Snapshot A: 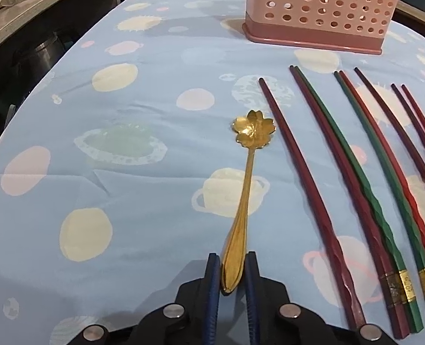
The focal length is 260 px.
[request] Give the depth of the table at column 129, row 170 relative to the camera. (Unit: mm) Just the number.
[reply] 161
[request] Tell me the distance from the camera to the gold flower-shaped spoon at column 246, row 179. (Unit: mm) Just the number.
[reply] 157
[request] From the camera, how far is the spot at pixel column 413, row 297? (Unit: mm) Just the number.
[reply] 104
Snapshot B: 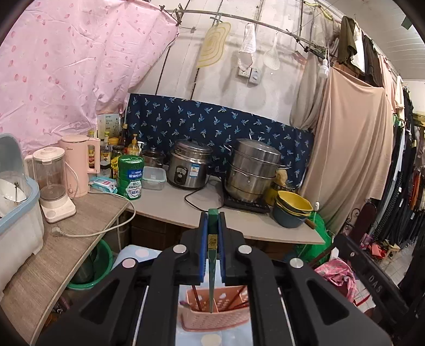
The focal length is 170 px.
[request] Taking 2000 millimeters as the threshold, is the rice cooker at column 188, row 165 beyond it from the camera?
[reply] no
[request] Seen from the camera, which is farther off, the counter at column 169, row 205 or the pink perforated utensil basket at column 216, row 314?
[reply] counter
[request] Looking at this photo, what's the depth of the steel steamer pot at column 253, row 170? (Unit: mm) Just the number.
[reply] 842
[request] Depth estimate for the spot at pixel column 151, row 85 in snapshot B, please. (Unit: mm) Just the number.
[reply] 1118
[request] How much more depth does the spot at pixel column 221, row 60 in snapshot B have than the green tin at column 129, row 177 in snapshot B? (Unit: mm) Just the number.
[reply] 409
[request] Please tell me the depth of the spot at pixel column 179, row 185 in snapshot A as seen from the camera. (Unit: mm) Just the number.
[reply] 154
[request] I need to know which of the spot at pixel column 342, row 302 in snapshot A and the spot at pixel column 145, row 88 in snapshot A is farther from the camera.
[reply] spot at pixel column 145, row 88 in snapshot A
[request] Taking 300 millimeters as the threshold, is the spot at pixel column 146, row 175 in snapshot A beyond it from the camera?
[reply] no
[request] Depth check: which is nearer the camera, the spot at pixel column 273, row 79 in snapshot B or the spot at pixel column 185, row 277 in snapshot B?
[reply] spot at pixel column 185, row 277 in snapshot B
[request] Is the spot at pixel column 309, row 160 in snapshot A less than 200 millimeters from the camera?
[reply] yes
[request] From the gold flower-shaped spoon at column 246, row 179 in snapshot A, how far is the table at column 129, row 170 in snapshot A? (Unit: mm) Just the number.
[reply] 74
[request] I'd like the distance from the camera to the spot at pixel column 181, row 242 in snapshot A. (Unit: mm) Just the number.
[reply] 133
